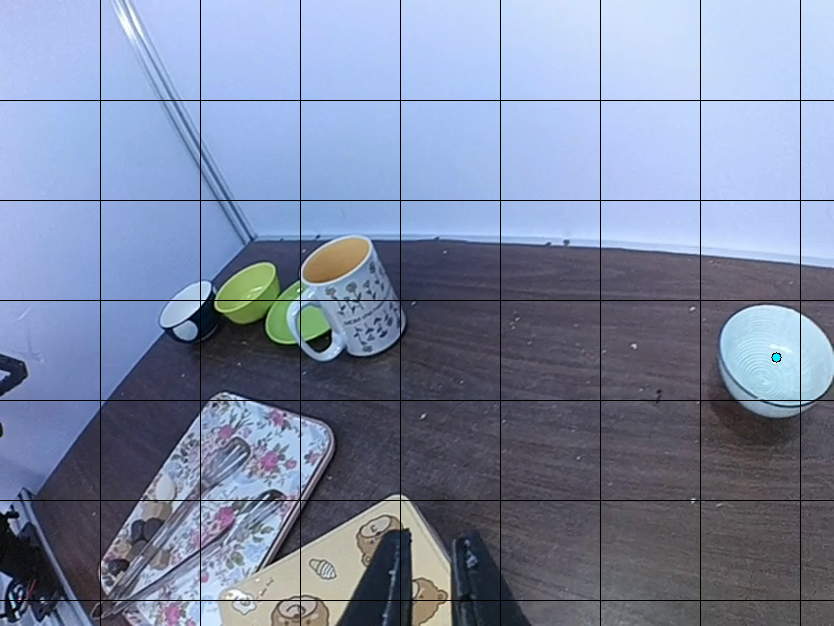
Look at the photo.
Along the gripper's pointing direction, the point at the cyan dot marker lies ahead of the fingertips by 20.7 centimeters.
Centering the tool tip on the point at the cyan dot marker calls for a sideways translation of 31.9 centimeters right.
